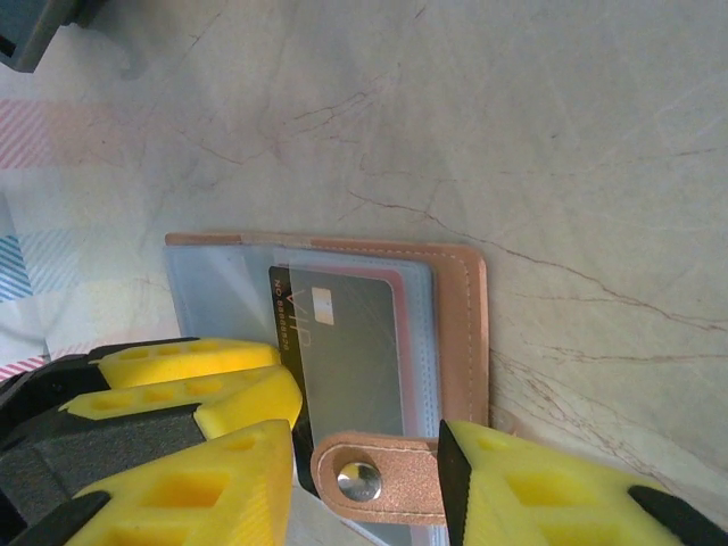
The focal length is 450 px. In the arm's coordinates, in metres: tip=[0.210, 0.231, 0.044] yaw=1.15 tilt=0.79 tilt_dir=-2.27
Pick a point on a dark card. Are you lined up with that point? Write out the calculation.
Dark card: at (341, 347)
Going straight down, the gripper lands at: (443, 392)
Offset right in the image ≈ -0.033 m
Offset up in the image ≈ 0.004 m
Image right, in the arm's axes = (cos(yaw), sin(yaw)) = (cos(1.15), sin(1.15)) = (0.408, 0.913)
Image up, in the arm's axes = (-sin(yaw), cos(yaw)) = (-0.913, 0.408)
Move = offset right · image right + offset up · image up = -0.033 · (0.408, 0.913) + 0.004 · (-0.913, 0.408) = (-0.017, -0.028) m
Target = tip + move = (0.210, 0.231) + (-0.017, -0.028) = (0.193, 0.203) m
Distance to move = √((-0.017)² + (-0.028)²) = 0.033 m
Lined up (within 0.02 m)? 0.033 ≥ 0.02, so no
